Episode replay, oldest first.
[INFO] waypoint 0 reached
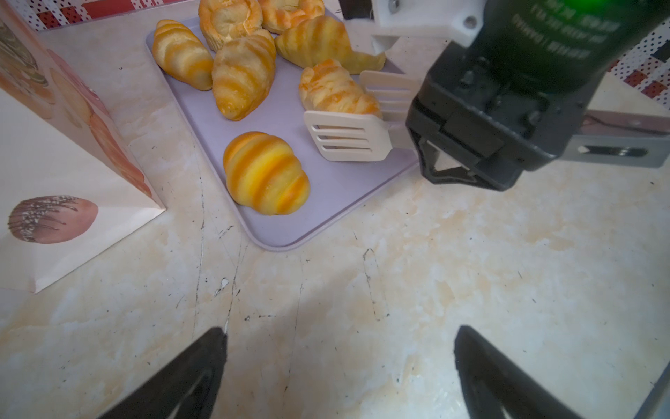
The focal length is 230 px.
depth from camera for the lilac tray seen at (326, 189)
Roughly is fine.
Approximately 24 centimetres.
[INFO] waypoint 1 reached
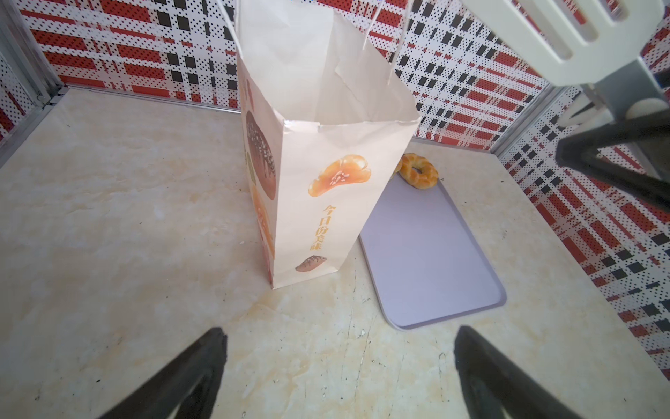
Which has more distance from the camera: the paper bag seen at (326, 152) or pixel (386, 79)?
Pixel (386, 79).
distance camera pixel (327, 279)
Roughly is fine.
Approximately 37 centimetres.
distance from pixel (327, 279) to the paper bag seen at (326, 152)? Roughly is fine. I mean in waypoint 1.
Approximately 25 centimetres.
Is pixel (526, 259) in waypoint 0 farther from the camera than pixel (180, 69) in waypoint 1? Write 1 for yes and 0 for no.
0
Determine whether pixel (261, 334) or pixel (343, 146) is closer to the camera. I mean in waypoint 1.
Pixel (343, 146).
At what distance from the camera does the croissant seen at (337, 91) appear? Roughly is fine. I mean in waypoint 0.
Approximately 22 centimetres.
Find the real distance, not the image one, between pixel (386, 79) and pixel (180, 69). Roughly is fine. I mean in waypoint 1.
Approximately 50 centimetres.
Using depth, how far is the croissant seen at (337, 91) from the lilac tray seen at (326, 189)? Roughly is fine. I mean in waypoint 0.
Approximately 9 centimetres.
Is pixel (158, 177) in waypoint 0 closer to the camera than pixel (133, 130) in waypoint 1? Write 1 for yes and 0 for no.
1
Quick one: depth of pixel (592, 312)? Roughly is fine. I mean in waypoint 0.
Approximately 21 centimetres.
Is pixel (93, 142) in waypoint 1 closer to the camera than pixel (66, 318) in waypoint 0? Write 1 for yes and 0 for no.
0
